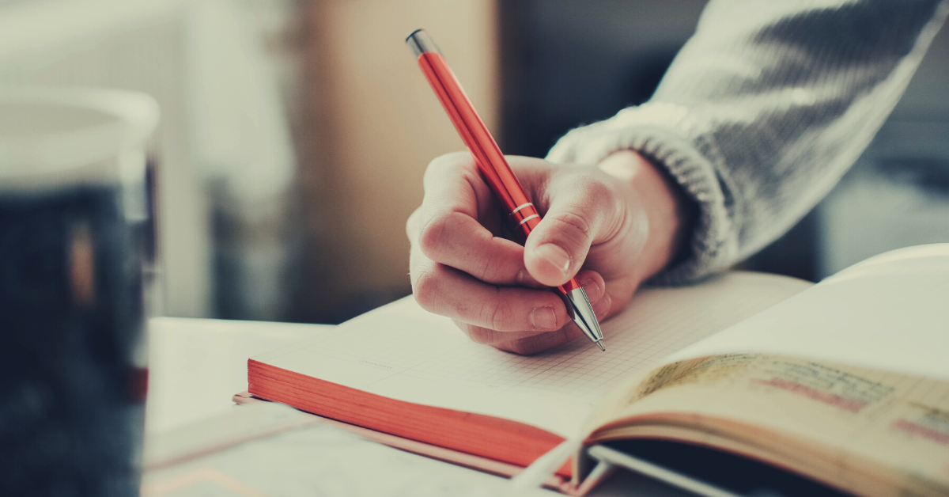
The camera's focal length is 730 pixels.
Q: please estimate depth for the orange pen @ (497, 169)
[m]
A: About 0.282 meters.
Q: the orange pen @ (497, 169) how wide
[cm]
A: The orange pen @ (497, 169): about 1.0 centimeters.
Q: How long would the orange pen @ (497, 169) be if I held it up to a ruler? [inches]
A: Probably 5.7 inches.
